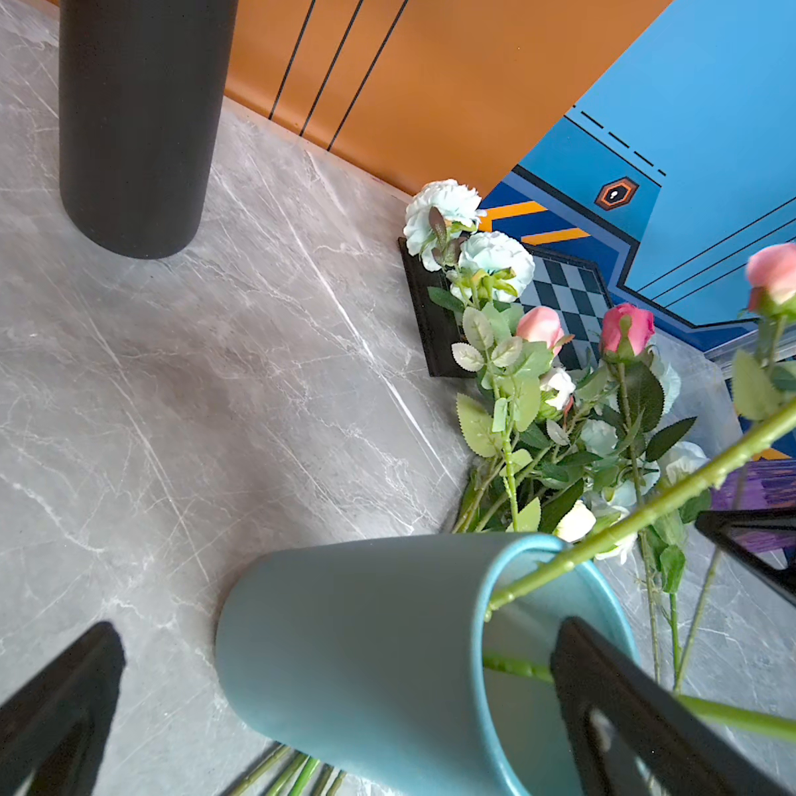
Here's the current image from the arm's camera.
**Question:** How far to the side of the end effector does the black vase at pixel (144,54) lie, in inches?
**Answer:** Left by 3.9 inches

**Question:** Relative to the claw's center line in the wrist camera, how far up or down is the black vase, in inches?
**Answer:** Up by 5.0 inches

**Question:** From the fingertips, how far forward (along the gripper axis) is the black vase, in inches?
**Answer:** 8.2 inches

